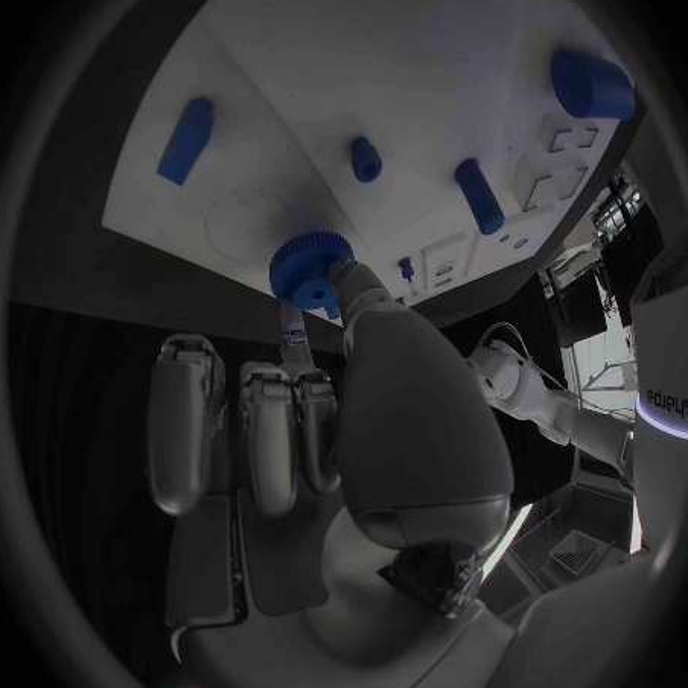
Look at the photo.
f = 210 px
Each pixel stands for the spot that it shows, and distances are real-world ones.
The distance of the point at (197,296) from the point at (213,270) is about 48 mm.
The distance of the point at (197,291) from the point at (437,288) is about 318 mm.
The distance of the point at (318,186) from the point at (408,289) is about 219 mm.
